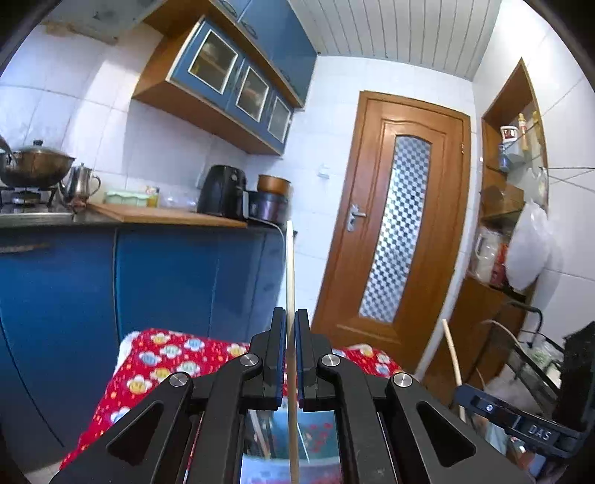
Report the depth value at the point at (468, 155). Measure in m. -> 1.13
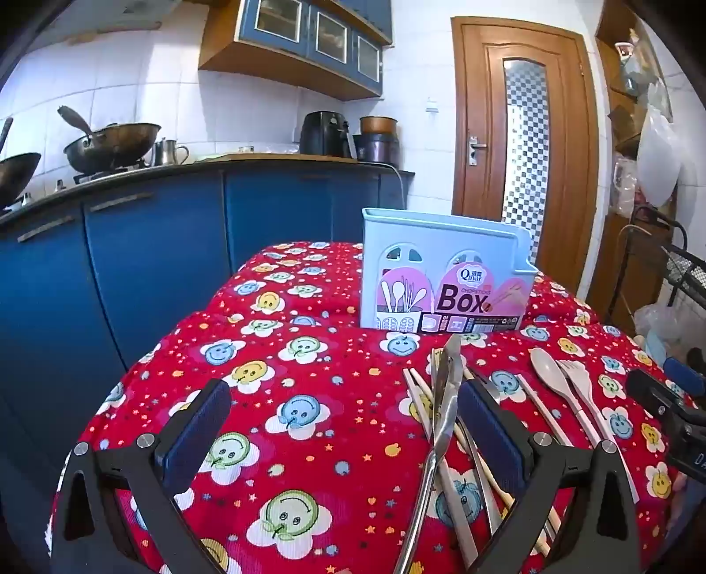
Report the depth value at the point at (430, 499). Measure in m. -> 0.11
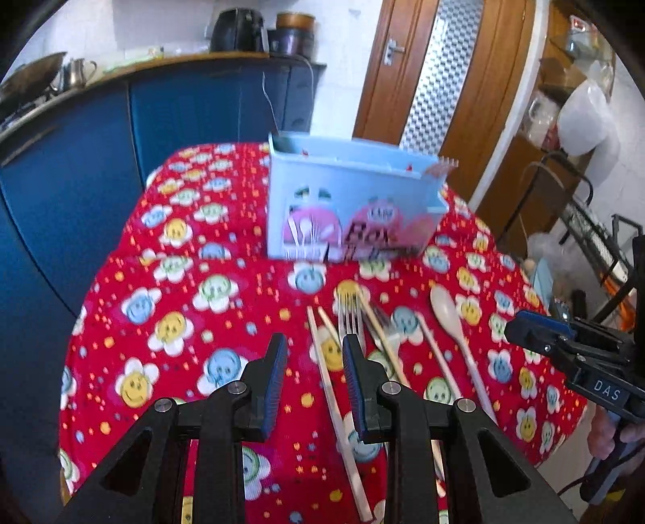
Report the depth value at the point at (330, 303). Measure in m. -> 0.22
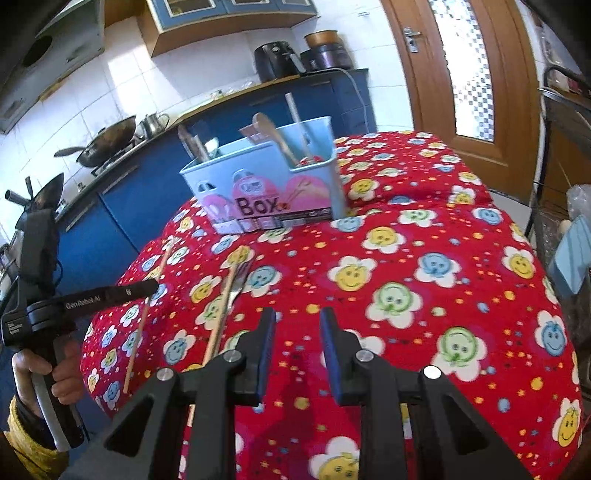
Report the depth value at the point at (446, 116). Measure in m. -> 0.94
